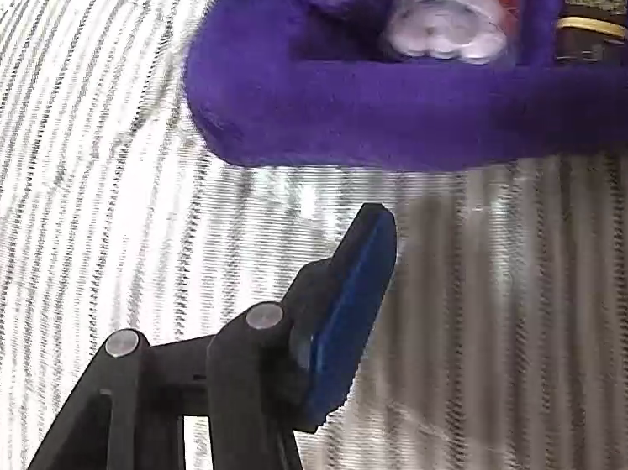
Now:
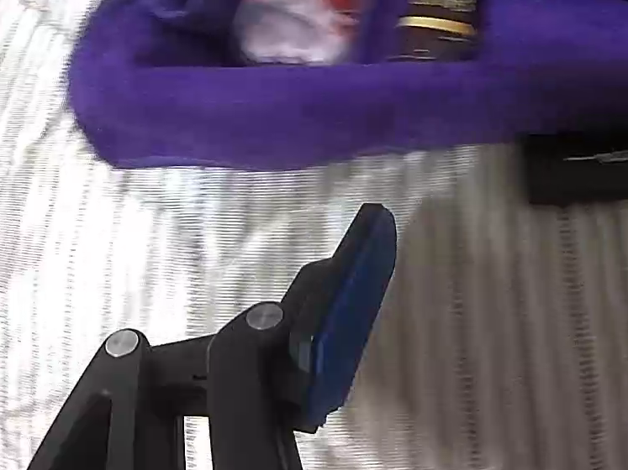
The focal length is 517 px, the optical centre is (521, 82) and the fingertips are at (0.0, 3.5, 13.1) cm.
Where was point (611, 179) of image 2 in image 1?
out of view
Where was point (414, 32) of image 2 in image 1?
[577, 33]
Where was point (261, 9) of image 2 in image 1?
[432, 2]
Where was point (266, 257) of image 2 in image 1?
[423, 262]
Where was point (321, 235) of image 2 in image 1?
[483, 239]
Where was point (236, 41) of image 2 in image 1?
[388, 34]
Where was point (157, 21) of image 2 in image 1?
[309, 8]
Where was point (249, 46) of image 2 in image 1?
[400, 40]
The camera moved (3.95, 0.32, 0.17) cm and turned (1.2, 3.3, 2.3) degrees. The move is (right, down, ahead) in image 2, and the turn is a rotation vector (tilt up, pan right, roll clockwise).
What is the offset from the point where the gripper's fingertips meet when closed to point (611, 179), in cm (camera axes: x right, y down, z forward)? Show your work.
Match in image 1: out of view, so can't triangulate
Depth by eye ≈ 14.1 cm
Right of the camera = (x - centre x) × depth / focal length = (611 - 521) × 14.1 / 517 = 2.5 cm
Down from the camera = (y - centre y) × depth / focal length = (179 - 82) × 14.1 / 517 = 2.6 cm
From the fingertips = (right, down, depth) - fingertips = (2.5, 2.6, 14.1) - (0.0, 3.5, 13.1) = (2.5, -0.9, 1.0) cm
Between the fingers? maybe
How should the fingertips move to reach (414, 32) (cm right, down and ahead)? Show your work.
Match in image 1: (577, 33)
Lens distortion: small
With the camera's turn undone = (577, 33) rotated by (-1.2, -3.3, -2.3) degrees = (545, 43)
Parallax in x = 545 - 414 = 131 px
Pixels from centre = 545 - 521 = 24 px
Depth = (focal length × move right - pixels from centre × move ahead) / parallax = (517 × 3.95 - 24 × 0.17) / 131 = (2042.15 - 4.08) / 131 = 2038.07 / 131 = 15.6 cm
Right of the camera = (x - centre x) × depth / focal length = (414 - 521) × 15.6 / 517 = -3.2 cm
Down from the camera = (y - centre y) × depth / focal length = (32 - 82) × 15.6 / 517 = -1.5 cm
From the fingertips = (right, down, depth) - fingertips = (-3.2, -1.5, 15.6) - (0.0, 3.5, 13.1) = (-3.2, -5.0, 2.5) cm
Between the fingers? no
